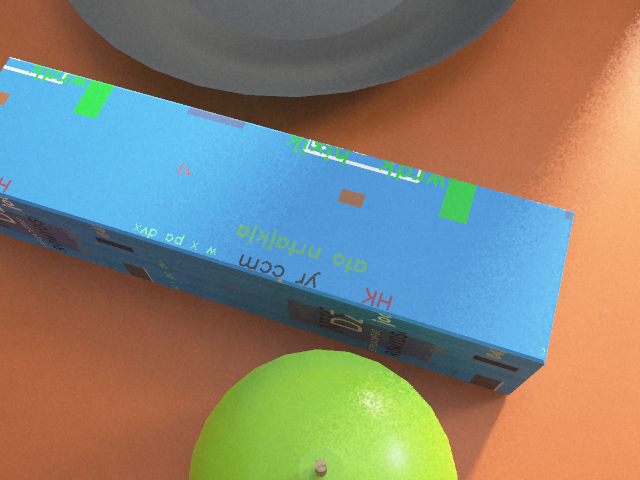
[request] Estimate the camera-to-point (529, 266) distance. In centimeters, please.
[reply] Around 18.5 cm.
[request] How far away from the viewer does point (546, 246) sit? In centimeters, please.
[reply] Around 18.8 cm.
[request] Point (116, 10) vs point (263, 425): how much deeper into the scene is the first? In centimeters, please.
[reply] Around 10.5 cm.
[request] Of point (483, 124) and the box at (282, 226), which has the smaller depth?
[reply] The box at (282, 226).
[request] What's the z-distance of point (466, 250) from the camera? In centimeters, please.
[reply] Around 18.8 cm.
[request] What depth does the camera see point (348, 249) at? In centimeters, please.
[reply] Around 18.8 cm.
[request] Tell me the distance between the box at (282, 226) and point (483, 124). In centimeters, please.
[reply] Around 10.3 cm.
